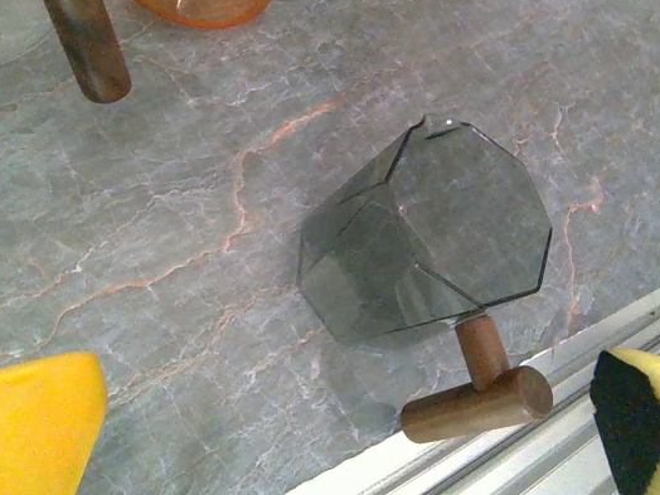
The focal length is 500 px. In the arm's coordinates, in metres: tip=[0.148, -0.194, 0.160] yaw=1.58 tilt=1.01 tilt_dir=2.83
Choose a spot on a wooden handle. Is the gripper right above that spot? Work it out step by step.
Wooden handle: at (479, 388)
Spot straight below the gripper: (195, 418)
Error right in the picture: about 0.097 m
Error up in the picture: about 0.010 m
Picture right, in the arm's axes = (cos(yaw), sin(yaw)) = (cos(1.58), sin(1.58)) = (-0.009, 1.000)
Picture up, in the arm's axes = (-sin(yaw), cos(yaw)) = (-1.000, -0.009)
Move = error right * picture right + error up * picture up = 0.097 * (-0.009, 1.000) + 0.010 * (-1.000, -0.009) = (-0.011, 0.097) m
New position = tip + move = (0.148, -0.194) + (-0.011, 0.097) = (0.137, -0.097) m
Distance to move = sqrt((-0.011)^2 + 0.097^2) = 0.098 m
Lined up (within 0.02 m)? 0.098 >= 0.02, so no
